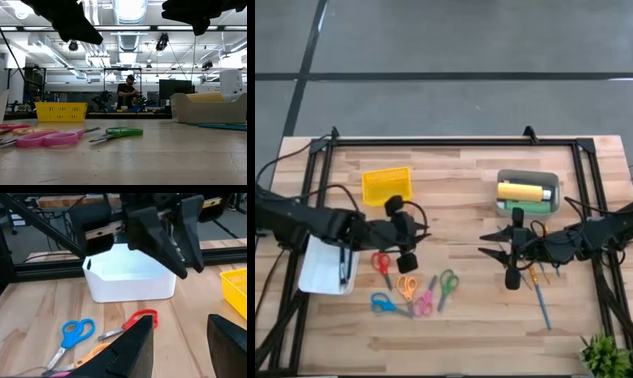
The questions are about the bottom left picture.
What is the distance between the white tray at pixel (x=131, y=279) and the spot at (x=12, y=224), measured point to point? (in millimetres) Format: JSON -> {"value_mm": 3353}
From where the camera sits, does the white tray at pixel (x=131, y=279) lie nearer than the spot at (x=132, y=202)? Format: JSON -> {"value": false}
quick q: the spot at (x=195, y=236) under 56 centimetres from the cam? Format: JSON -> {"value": true}
